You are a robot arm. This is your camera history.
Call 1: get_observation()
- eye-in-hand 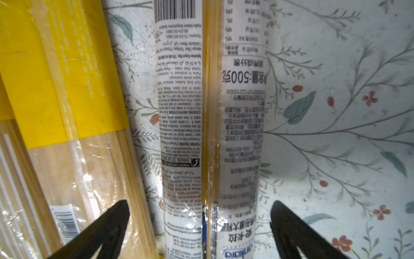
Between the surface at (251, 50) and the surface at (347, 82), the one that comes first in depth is the surface at (251, 50).
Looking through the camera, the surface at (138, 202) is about 127 mm away.
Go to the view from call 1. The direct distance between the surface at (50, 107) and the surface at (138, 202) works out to 96 mm.
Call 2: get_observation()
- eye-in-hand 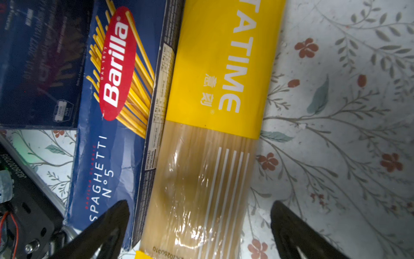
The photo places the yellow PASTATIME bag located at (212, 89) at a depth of 110 mm.
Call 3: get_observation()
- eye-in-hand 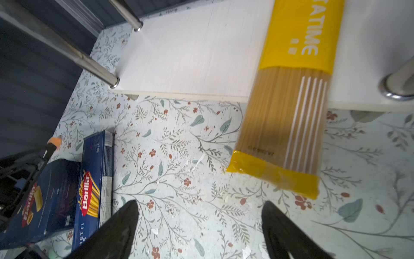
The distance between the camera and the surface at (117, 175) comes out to 342 mm.
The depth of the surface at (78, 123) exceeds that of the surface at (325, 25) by 301 mm.
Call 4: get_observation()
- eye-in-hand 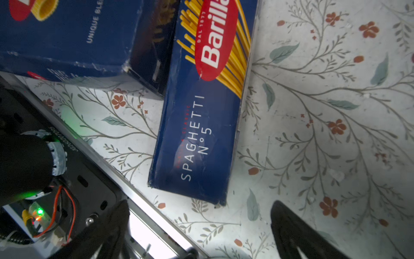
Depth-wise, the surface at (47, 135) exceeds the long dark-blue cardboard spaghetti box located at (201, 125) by 42 mm.
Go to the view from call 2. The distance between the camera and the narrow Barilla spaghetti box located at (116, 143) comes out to 115 mm.
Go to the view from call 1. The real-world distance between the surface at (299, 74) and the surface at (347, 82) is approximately 40 mm.
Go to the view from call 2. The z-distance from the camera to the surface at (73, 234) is 168 mm.
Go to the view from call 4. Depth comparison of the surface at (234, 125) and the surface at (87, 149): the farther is the surface at (87, 149).
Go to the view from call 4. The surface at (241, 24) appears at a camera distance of 120 mm.
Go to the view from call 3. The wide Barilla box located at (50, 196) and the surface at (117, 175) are 125 mm apart.
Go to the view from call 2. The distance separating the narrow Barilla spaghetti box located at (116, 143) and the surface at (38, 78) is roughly 66 mm.
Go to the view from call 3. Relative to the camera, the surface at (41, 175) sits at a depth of 342 mm.
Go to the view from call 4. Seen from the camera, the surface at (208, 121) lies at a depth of 121 mm.
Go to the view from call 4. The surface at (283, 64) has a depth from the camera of 151 mm.
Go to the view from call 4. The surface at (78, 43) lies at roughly 97 mm from the camera.
